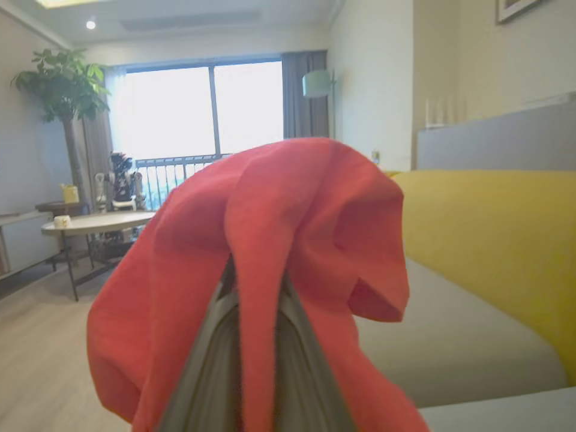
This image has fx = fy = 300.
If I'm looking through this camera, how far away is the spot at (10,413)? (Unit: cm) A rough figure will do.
~82 cm.
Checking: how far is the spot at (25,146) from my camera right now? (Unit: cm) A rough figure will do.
~206 cm.
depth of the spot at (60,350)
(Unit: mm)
~1143 mm.
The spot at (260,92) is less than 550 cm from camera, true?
Yes.
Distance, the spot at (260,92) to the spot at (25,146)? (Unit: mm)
~2280 mm.
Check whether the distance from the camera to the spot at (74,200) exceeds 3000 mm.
No.
